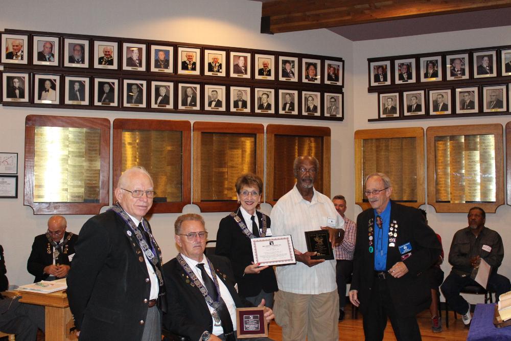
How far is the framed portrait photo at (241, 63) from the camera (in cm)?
623.0
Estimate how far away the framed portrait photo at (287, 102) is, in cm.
644.9
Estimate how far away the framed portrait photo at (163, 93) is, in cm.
590.6
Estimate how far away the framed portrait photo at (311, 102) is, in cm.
656.2
